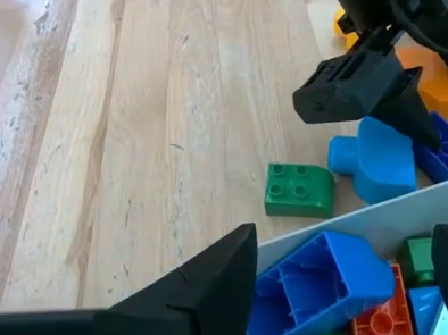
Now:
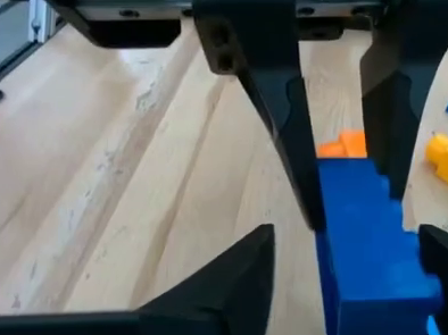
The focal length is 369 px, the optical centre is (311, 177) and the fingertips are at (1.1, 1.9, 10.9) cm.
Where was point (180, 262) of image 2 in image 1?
[121, 165]
